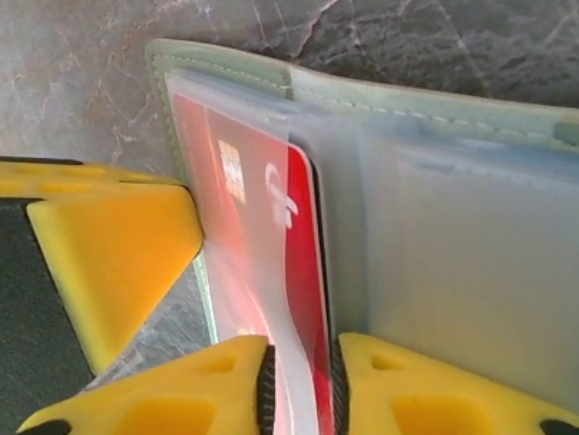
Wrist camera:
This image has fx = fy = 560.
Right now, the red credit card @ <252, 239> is 3 cm from the gripper tips.
